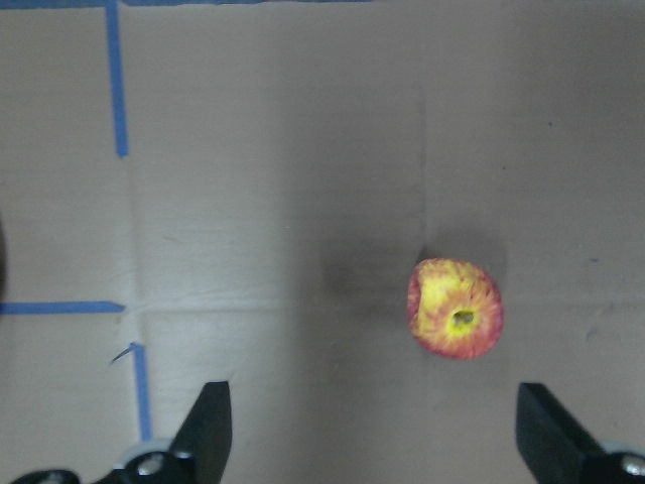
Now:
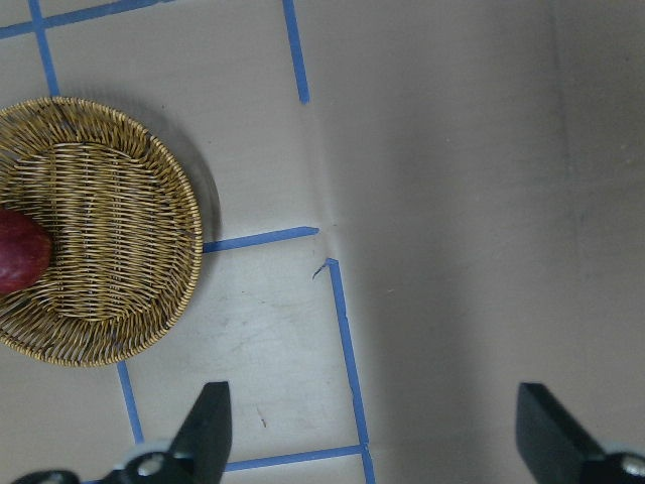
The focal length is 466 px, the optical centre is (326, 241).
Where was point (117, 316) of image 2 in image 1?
out of view
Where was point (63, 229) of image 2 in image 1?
out of view
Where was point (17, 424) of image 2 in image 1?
out of view
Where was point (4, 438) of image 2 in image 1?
out of view
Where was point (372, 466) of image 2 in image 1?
out of view
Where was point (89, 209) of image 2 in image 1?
out of view
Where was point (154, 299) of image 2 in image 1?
out of view
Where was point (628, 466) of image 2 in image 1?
on the gripper
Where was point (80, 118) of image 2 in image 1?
out of view
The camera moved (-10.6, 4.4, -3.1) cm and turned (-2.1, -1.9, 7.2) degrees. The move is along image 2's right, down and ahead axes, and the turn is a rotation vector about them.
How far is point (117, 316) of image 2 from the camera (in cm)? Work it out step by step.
Match in image 1: out of view, so can't triangulate
Estimated depth ≈ 46.3 cm
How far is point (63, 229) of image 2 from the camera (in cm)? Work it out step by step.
Match in image 1: out of view, so can't triangulate
Estimated depth ≈ 45.3 cm
